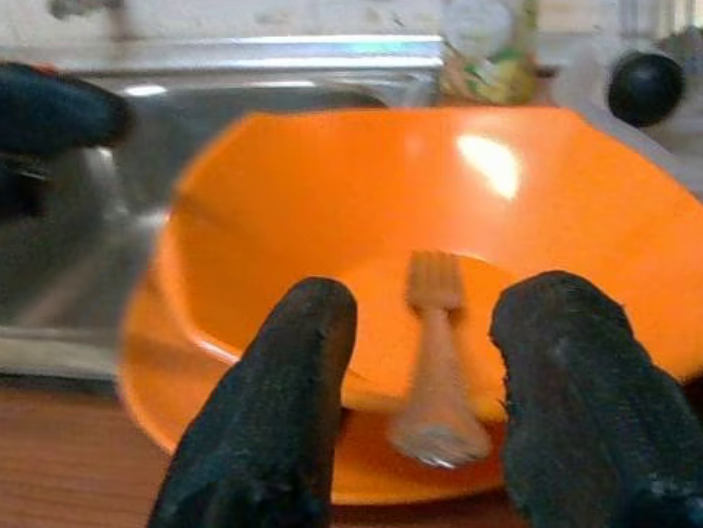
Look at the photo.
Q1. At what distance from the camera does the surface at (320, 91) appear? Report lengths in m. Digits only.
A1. 0.552

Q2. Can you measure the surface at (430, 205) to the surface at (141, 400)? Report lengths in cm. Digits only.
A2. 15.0

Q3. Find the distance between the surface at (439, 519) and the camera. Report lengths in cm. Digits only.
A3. 17.5

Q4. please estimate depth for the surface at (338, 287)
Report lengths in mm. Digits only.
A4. 101

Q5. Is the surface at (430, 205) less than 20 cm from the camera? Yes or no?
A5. no

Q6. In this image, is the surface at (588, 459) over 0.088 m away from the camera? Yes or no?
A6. no

